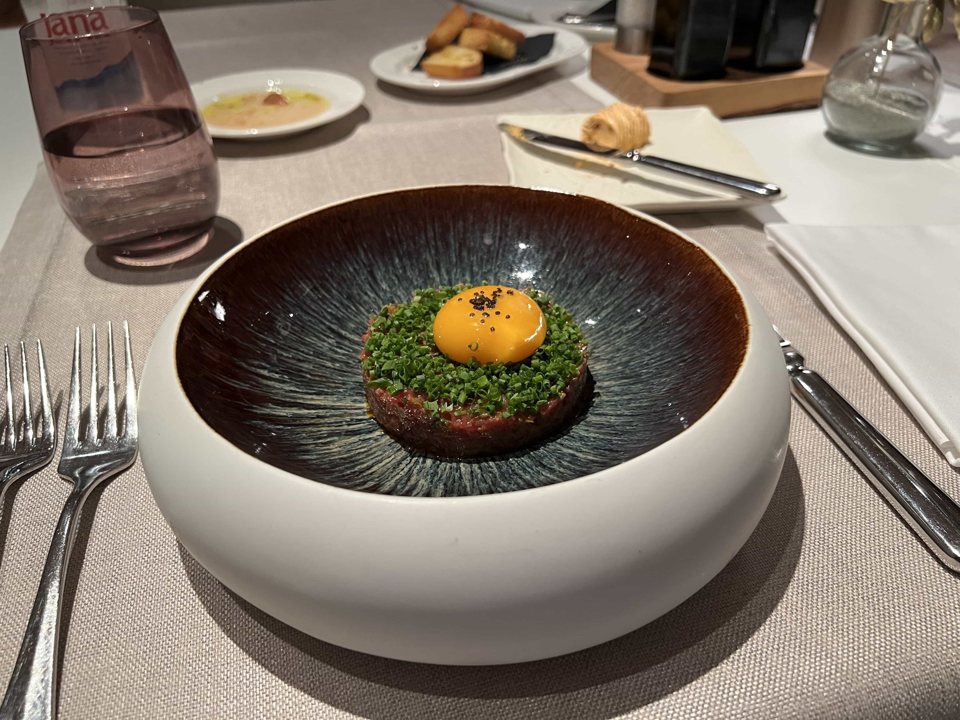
the square white plate at [636, 180] major axis length ... 0.157 m
the silver knife at [649, 159] major axis length ... 0.165 m
required jaw opening for the steak tartare patty at [470, 387] ... 0.086 m
farther one between the steak tartare patty at [470, 387] and the square white plate at [636, 180] ... the square white plate
closer to camera (the silver knife at [649, 159] vs the wooden condiment caddy at [708, 90]) ... the silver knife
